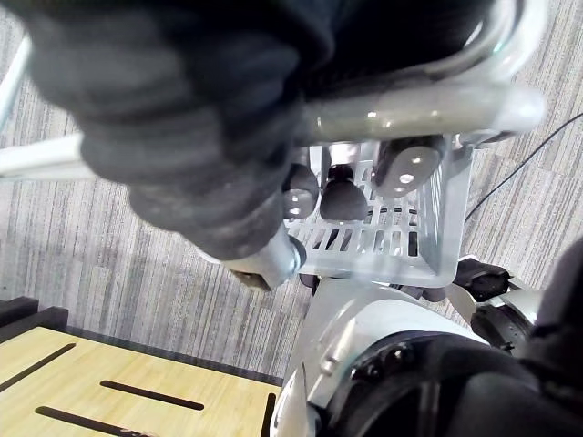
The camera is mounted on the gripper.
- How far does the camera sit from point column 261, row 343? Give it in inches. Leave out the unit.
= 29.1
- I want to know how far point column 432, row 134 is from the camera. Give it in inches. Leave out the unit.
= 2.6
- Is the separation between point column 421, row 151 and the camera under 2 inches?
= No.
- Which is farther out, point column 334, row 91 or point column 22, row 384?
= point column 22, row 384
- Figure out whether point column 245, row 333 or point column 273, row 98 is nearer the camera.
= point column 273, row 98
